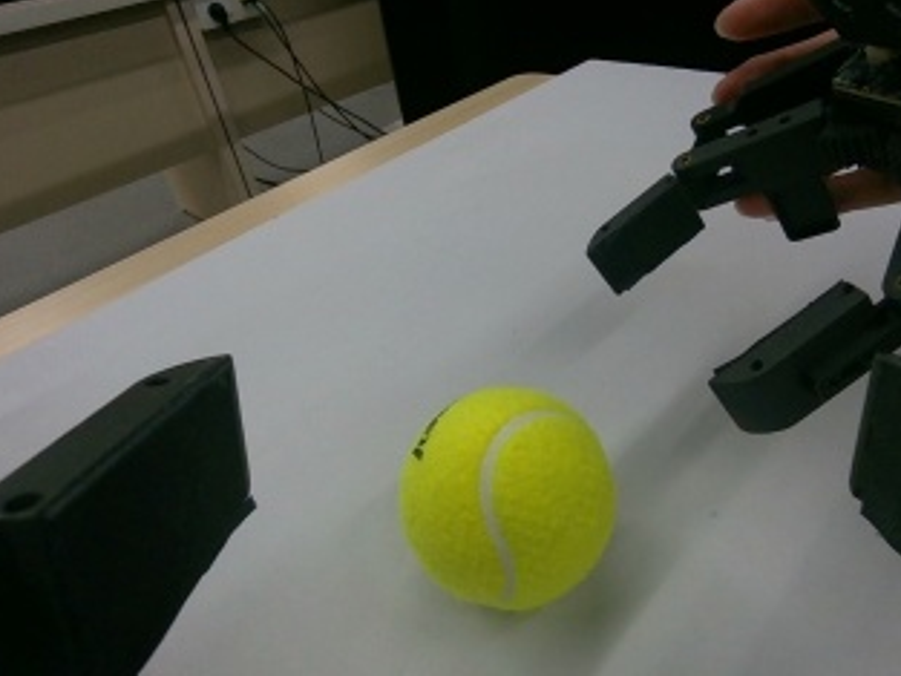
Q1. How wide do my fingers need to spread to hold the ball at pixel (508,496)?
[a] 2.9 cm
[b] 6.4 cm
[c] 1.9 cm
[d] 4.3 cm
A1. [b] 6.4 cm

